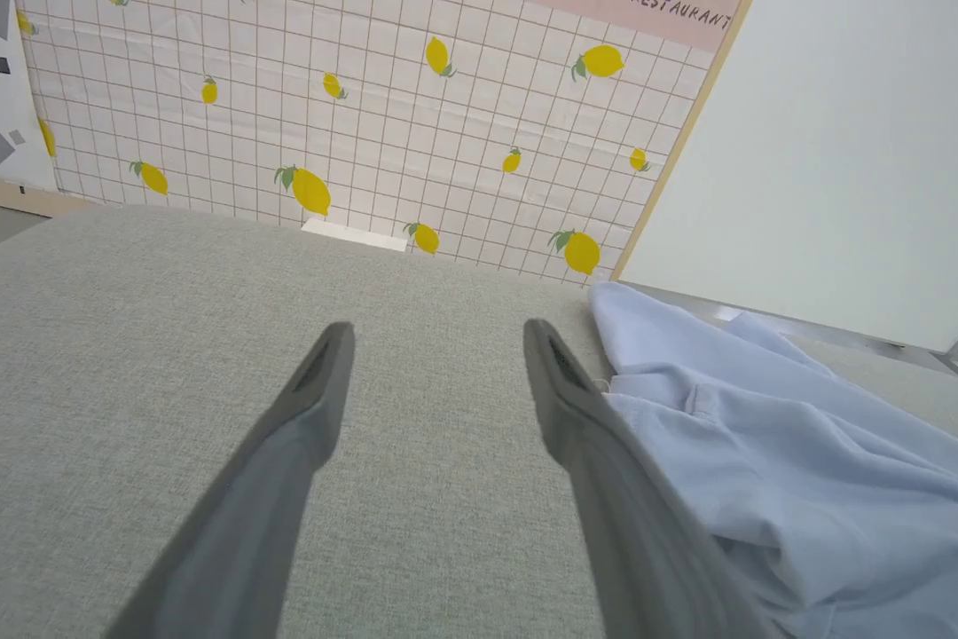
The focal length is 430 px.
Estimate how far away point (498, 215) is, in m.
0.911
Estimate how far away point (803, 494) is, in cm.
21.9
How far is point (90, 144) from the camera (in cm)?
90.2
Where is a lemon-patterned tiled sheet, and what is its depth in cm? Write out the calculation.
Pixel: (460, 125)
Endpoints: (26, 46), (667, 157)
Span in pixels = √((667 − 26)² + (157 − 46)²) = 651 px
Real span ≈ 126.1 cm
Depth = focal length × real span / span in pixels = 430 × 126.1 / 651 = 83.3 cm
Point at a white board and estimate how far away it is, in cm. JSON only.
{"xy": [819, 224], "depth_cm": 102.9}
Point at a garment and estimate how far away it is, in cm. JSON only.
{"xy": [835, 491], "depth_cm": 22.1}
